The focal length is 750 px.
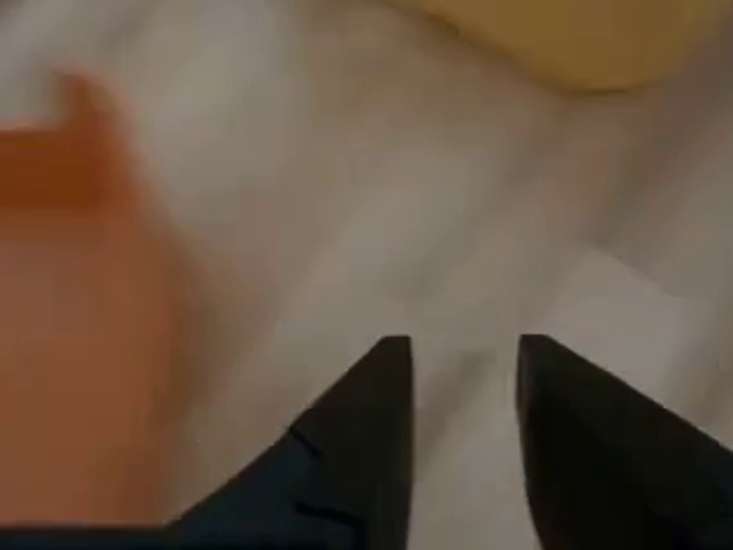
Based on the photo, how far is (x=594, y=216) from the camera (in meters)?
0.249

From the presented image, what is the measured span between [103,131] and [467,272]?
12.8cm

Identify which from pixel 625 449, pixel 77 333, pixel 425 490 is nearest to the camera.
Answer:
pixel 625 449

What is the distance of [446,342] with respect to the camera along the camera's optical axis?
240mm

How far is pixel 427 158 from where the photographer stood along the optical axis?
0.261m

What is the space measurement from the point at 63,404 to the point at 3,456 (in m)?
0.023

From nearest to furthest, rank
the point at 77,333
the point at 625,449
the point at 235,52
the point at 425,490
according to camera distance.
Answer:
the point at 625,449 < the point at 425,490 < the point at 77,333 < the point at 235,52

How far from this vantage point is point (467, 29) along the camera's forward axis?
0.855 feet

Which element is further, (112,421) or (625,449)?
(112,421)

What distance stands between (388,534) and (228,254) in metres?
0.191

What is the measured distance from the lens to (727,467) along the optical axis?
0.066 m

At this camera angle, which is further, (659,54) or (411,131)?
(411,131)

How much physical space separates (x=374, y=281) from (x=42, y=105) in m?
0.143

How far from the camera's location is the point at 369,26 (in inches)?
10.95

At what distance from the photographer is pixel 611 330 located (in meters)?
0.237

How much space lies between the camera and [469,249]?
249 millimetres

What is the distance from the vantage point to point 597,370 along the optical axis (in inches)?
3.54

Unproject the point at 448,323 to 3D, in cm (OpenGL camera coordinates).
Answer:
(2.7, -1.5, -24.2)

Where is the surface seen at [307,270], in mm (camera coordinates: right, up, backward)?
(-19, 2, -252)

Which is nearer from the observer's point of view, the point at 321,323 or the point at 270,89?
the point at 321,323

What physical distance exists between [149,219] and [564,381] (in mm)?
203

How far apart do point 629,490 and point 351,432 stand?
2.6 cm

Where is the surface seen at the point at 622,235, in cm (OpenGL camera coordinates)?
(8.5, 1.3, -24.6)
